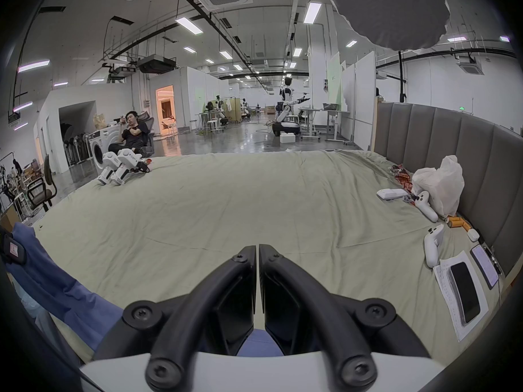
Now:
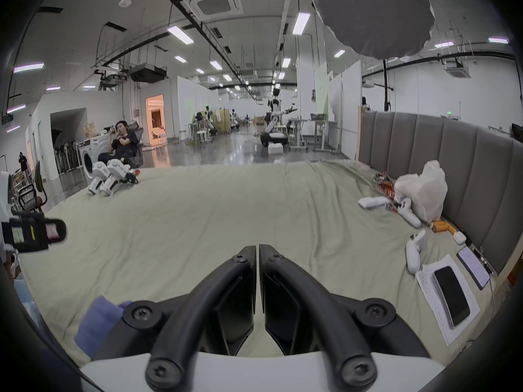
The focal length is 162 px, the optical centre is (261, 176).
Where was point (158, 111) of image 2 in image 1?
[168, 101]
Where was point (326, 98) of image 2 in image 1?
[339, 88]
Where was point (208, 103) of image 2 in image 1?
[219, 92]
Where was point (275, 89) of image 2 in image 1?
[286, 79]
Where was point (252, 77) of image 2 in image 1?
[263, 66]
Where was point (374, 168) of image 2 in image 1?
[390, 160]
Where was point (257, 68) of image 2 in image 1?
[267, 57]
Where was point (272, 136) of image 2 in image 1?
[284, 125]
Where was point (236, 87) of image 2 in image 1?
[247, 76]
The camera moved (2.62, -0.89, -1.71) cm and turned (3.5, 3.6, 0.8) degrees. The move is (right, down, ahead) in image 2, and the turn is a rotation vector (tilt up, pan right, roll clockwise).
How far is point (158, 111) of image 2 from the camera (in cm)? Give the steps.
Match in image 1: (168, 101)
Lens distortion: too large to triangulate
Estimated depth ≈ 586.2 cm
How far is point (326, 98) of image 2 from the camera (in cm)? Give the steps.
Match in image 1: (339, 88)
Lens distortion: too large to triangulate
Estimated depth ≈ 330.0 cm
